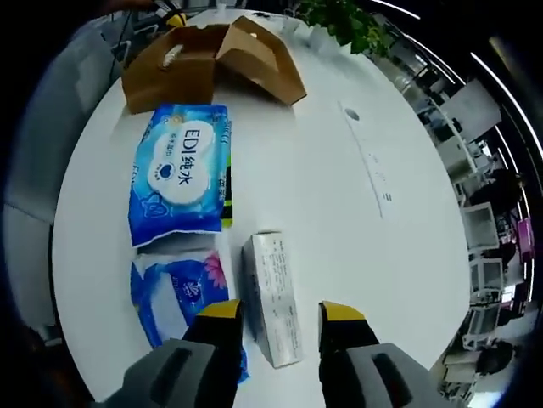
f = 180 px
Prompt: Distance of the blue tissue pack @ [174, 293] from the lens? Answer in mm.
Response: 110 mm from the camera.

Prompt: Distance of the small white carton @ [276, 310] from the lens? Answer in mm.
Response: 126 mm from the camera.

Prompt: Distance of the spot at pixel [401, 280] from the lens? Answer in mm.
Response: 254 mm from the camera.

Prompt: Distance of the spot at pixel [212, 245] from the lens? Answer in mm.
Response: 184 mm from the camera.

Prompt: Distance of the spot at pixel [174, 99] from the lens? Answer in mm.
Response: 202 mm from the camera.

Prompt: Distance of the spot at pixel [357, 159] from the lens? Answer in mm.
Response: 297 mm from the camera.

